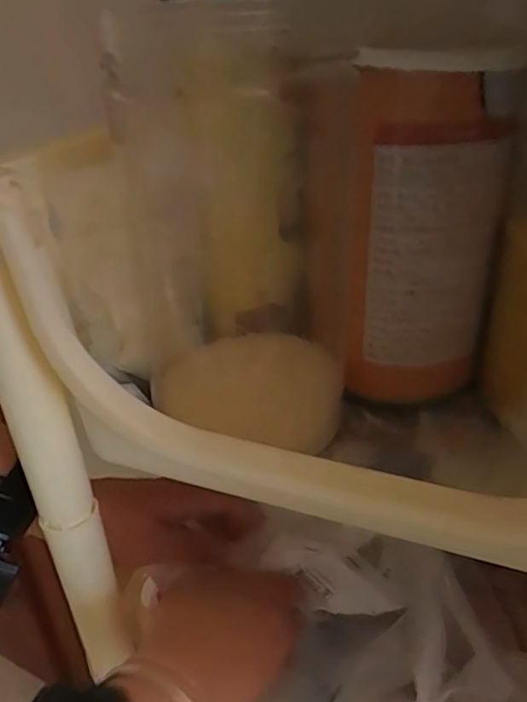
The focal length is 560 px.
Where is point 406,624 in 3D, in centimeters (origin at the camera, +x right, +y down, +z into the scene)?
(9.1, 17.5, 35.9)

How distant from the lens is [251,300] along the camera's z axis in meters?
0.323

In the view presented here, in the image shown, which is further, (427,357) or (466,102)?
(427,357)

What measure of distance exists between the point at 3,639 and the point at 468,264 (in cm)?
129.6

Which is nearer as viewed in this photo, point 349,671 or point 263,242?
point 263,242

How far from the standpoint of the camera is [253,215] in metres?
0.316

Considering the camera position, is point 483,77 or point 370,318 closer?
point 483,77

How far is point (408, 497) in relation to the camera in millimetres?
191

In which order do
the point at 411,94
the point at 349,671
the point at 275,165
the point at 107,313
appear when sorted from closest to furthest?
the point at 411,94
the point at 107,313
the point at 275,165
the point at 349,671

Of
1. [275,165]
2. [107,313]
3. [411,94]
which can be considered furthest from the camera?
[275,165]

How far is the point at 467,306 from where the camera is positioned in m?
0.280

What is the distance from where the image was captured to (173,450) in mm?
217

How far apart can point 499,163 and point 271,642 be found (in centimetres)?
27.5

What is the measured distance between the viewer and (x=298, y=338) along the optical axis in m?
0.313

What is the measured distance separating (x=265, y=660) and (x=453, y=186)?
0.264m

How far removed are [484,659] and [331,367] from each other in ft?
0.548

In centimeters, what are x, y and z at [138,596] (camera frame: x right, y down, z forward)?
(-10.0, 19.7, 45.0)

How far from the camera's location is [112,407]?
21.7 centimetres

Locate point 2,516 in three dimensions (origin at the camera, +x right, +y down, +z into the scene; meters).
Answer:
(-0.159, 0.101, 0.340)

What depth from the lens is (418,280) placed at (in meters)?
0.264

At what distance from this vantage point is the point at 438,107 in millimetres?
222

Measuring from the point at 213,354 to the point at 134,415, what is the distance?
0.345 ft

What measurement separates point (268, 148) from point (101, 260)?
4.19 inches
